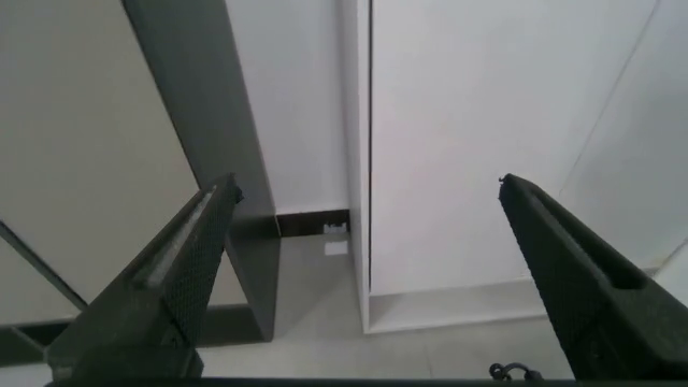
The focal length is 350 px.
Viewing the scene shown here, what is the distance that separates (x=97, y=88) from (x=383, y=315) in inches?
15.72

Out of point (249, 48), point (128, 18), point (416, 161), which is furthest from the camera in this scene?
point (249, 48)

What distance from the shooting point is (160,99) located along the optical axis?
228 millimetres

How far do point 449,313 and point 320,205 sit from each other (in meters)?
0.244

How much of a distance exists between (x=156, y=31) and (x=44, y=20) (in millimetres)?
56

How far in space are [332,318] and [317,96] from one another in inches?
11.66

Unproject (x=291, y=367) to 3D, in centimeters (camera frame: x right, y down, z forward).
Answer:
(-6.3, 21.0, 44.0)

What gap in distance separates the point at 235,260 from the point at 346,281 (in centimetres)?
21.9

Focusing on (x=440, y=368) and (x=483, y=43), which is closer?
(x=483, y=43)

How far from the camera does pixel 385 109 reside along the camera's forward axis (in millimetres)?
240

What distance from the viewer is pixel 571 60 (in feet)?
0.760

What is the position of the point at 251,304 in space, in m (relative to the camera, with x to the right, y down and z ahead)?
(-0.104, 0.121, 0.402)

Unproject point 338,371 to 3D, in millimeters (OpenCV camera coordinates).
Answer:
(-6, 216, 440)

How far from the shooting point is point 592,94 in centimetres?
24.9

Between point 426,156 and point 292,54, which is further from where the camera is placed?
point 292,54

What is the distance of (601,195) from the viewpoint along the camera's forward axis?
32.4 cm

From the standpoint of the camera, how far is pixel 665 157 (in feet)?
0.988

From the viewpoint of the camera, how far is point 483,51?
0.220 metres

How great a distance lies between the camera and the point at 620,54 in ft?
0.768

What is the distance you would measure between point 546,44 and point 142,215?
327 mm

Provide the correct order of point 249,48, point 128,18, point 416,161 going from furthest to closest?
1. point 249,48
2. point 416,161
3. point 128,18

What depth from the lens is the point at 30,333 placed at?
0.421 meters

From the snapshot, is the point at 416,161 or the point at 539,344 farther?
the point at 539,344
